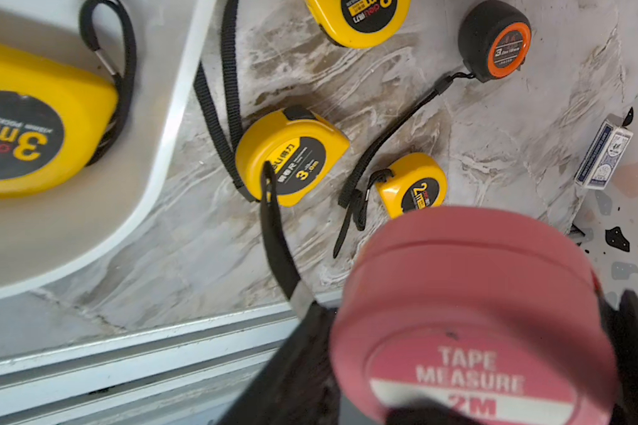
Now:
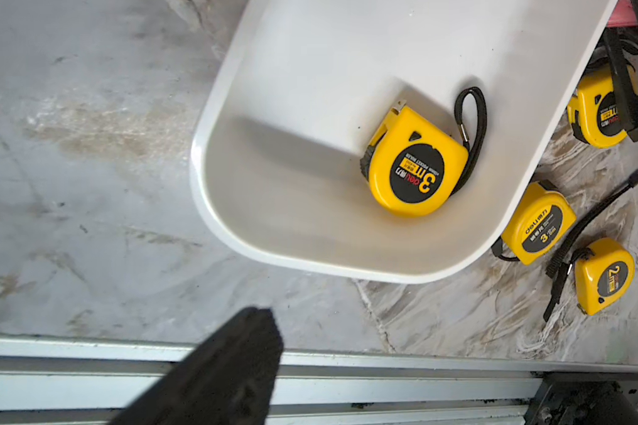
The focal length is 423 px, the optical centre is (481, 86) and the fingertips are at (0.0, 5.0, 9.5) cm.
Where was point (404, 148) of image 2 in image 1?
out of view
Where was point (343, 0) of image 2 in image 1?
out of view
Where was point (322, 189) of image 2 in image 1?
out of view
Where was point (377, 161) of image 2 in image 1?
out of view
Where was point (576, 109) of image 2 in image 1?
[310, 5]
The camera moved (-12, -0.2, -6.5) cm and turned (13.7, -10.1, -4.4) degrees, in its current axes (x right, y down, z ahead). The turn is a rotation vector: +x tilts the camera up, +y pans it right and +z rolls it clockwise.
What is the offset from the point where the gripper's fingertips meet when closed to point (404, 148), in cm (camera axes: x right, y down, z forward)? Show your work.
Match in image 1: out of view, so can't triangulate
Estimated depth ≈ 24.4 cm
Right of the camera ≈ -4.4 cm
Down from the camera ≈ 3.4 cm
Offset = (right, down, depth) - fingertips = (-4.4, 3.4, 24.4) - (0.0, 5.0, 9.5) = (-4.4, -1.6, 14.9) cm
Between the fingers? no
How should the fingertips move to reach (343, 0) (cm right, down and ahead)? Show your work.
Match in image 1: out of view, so can't triangulate
Estimated depth ≈ 22.9 cm
Right of the camera ≈ -7.4 cm
Down from the camera ≈ -4.4 cm
Offset = (right, down, depth) - fingertips = (-7.4, -4.4, 22.9) - (0.0, 5.0, 9.5) = (-7.4, -9.4, 13.4) cm
Between the fingers? no
